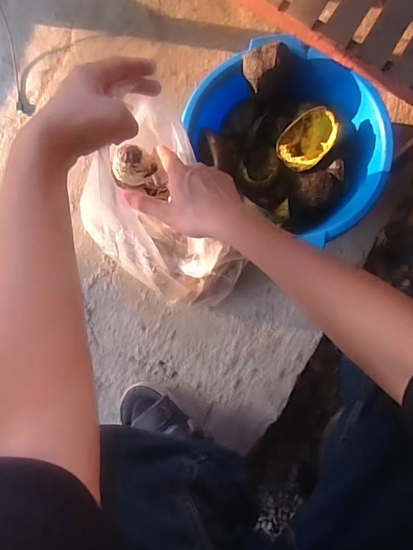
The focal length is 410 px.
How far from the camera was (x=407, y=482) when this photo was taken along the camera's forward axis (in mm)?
344

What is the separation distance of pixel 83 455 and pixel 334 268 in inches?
9.85

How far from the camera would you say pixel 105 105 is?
0.341m

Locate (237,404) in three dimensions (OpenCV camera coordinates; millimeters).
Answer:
(51, 219, 688)

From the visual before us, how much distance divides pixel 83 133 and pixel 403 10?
47.3cm

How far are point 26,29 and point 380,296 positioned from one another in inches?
30.37

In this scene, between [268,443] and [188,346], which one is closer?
[188,346]

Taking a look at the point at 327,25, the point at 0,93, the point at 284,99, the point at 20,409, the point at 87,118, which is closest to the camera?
the point at 20,409

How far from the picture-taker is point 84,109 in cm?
33.1

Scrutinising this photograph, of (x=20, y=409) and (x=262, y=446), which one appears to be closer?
(x=20, y=409)

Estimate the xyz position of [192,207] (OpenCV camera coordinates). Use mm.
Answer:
(-16, -74, 448)

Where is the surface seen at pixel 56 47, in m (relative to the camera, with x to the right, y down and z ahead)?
(-0.276, -0.420, 0.739)

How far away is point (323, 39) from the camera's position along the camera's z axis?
536mm

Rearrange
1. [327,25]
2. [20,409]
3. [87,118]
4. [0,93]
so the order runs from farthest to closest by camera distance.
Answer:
1. [0,93]
2. [327,25]
3. [87,118]
4. [20,409]

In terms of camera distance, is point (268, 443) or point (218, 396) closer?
point (218, 396)

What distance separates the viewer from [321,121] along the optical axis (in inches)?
24.85

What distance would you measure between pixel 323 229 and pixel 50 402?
47.0 cm

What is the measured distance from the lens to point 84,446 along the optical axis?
0.786 ft

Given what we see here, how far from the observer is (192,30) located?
0.740m

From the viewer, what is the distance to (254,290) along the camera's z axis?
27.99 inches

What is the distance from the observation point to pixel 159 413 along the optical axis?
0.634 meters

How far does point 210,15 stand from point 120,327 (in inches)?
23.17

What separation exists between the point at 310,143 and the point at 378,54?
0.151 meters
